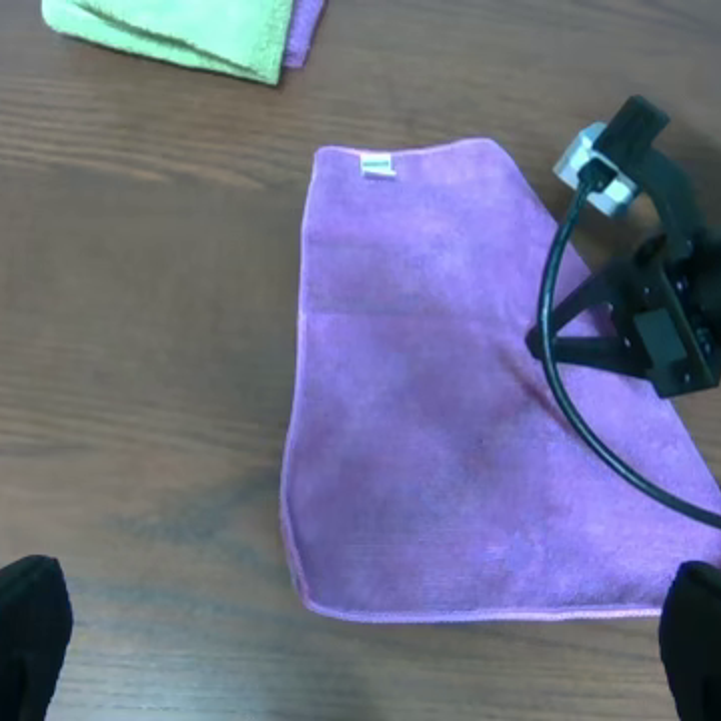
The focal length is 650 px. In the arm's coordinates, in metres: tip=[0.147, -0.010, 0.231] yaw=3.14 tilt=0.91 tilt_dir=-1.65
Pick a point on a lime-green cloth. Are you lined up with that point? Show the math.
Lime-green cloth: at (223, 37)
Spot straight below the gripper: (306, 647)
Offset right in the image ≈ -0.070 m
Offset up in the image ≈ 0.361 m
Image right, in the arm's axes = (cos(yaw), sin(yaw)) = (cos(3.14), sin(3.14)) = (-1.000, 0.002)
Image up, in the arm's axes = (-sin(yaw), cos(yaw)) = (-0.002, -1.000)
Move = offset right · image right + offset up · image up = -0.070 · (-1.000, 0.002) + 0.361 · (-0.002, -1.000) = (0.069, -0.361) m
Goal = tip + move = (0.147, -0.010) + (0.069, -0.361) = (0.216, -0.371) m
Length of the move = √(0.069² + (-0.361)²) = 0.368 m
Lined up (within 0.02 m)? 0.368 ≥ 0.02, so no
